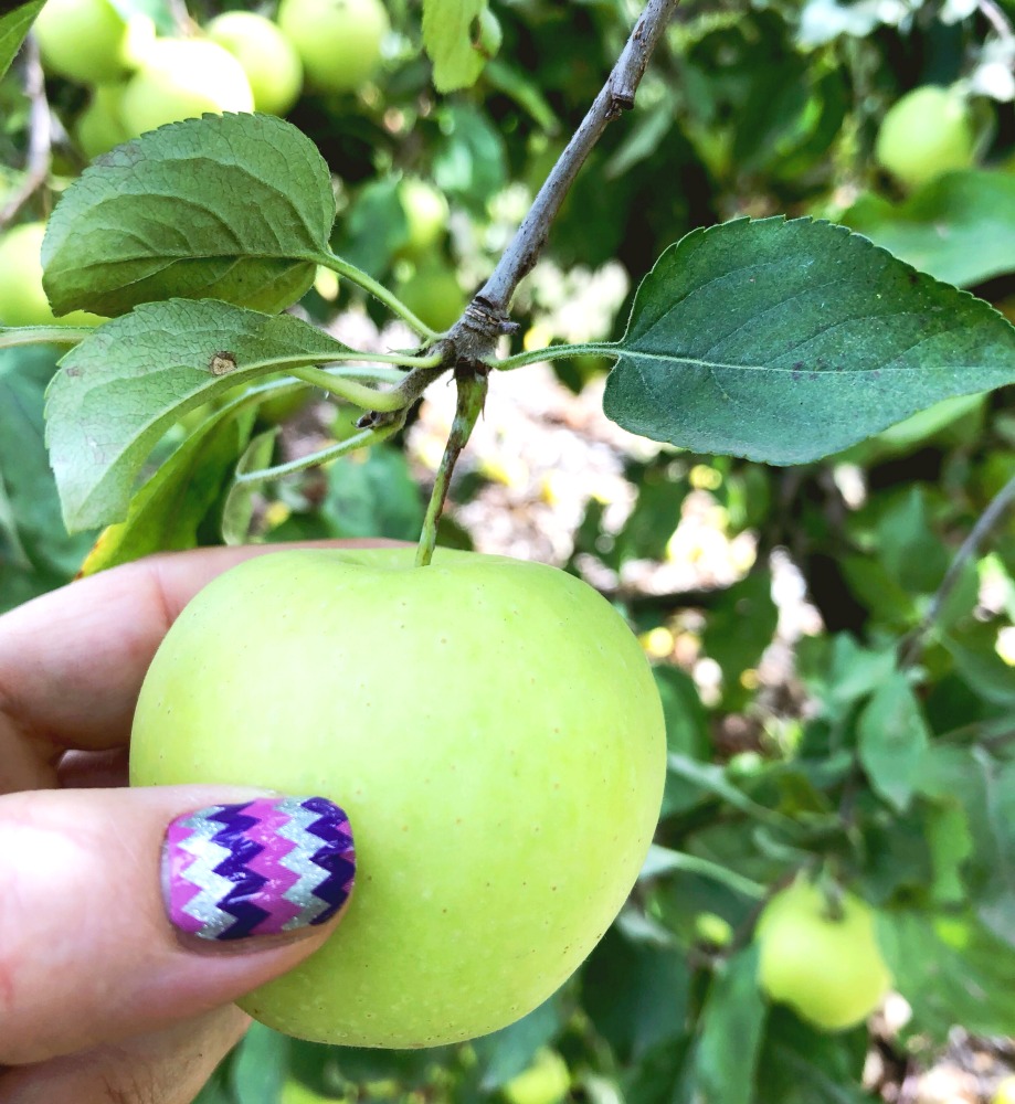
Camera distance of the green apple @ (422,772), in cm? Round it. 18 cm.
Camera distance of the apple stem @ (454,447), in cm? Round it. 21 cm.
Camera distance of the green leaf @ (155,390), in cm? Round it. 18 cm.
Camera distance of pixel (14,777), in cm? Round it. 27 cm.
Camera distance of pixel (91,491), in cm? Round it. 18 cm.
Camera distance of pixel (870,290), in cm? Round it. 18 cm.
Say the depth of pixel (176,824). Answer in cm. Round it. 18 cm.
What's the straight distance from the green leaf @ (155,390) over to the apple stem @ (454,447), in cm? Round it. 4 cm.
